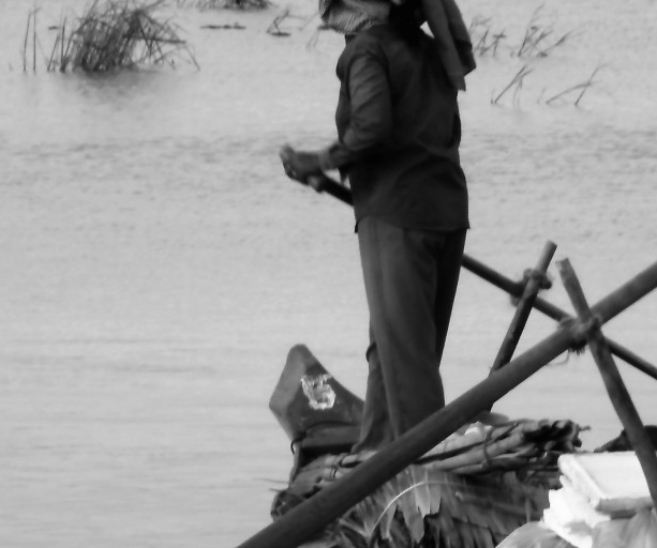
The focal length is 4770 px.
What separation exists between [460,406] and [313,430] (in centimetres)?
366

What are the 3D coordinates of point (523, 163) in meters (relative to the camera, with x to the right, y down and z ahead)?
(1.24, -0.71, 30.36)

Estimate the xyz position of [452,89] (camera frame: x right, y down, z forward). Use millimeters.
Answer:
(342, -509, 13126)

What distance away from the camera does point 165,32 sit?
132 feet

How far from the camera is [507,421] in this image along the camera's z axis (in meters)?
13.6

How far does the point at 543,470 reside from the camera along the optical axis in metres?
13.2

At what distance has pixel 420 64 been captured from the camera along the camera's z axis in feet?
42.7

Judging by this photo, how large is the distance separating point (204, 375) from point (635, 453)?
747 cm

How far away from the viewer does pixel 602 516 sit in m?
11.9

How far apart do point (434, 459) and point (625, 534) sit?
5.08 feet

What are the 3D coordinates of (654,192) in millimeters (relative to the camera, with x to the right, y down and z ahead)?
(1938, -488, 28337)

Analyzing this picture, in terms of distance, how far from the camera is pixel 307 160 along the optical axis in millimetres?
12835

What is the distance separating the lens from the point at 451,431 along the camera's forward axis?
37.7 feet

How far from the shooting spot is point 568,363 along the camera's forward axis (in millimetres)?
19494

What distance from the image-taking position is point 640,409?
17.8m
